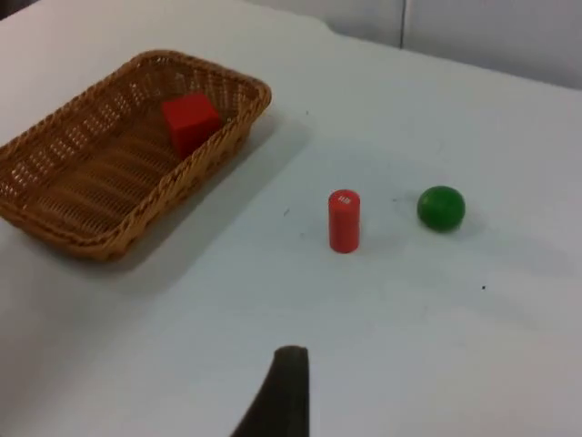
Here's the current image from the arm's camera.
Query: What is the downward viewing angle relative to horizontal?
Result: approx. 44 degrees
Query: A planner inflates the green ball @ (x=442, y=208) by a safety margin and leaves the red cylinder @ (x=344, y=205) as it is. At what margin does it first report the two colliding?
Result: approx. 6 cm
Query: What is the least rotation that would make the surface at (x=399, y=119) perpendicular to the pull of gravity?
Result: approx. 0 degrees
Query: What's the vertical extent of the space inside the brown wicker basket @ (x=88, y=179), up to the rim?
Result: approx. 5 cm
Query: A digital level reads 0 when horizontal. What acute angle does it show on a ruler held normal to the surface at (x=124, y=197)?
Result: approx. 89 degrees
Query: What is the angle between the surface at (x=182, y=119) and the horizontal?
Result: approx. 4 degrees
